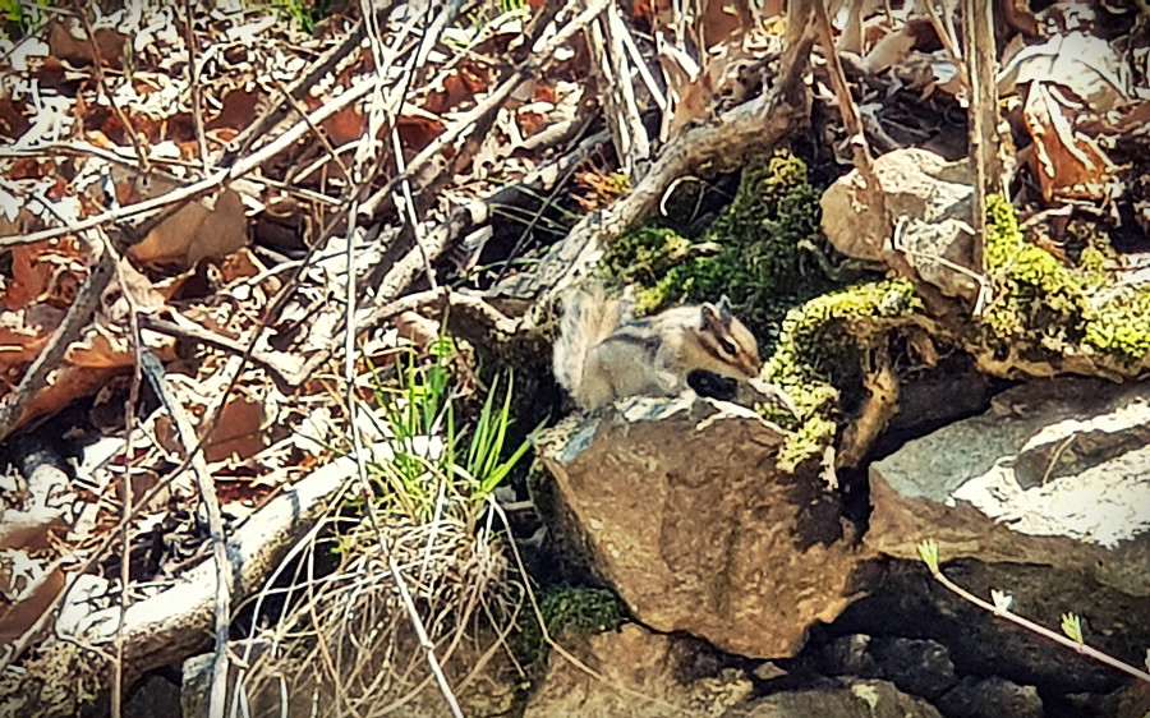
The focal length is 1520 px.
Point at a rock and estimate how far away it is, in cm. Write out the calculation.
Position in the image: (704, 521)
Endpoints: (559, 427), (840, 611)
Apparent span = sqrt((840 - 559)^2 + (611 - 427)^2) = 336 px
Real span ≈ 21.0 cm
Depth = focal length * real span / apparent span = 1520 * 21.0 / 336 = 95.0 cm
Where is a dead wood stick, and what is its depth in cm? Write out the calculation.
Position in the image: (214, 524)
Endpoints: (147, 350), (221, 713)
Apparent span = sqrt((221 - 147)^2 + (713 - 350)^2) = 370 px
Real span ≈ 24.6 cm
Depth = focal length * real span / apparent span = 1520 * 24.6 / 370 = 101.1 cm
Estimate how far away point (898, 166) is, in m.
0.969
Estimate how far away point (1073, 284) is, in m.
0.912
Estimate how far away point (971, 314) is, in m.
0.913
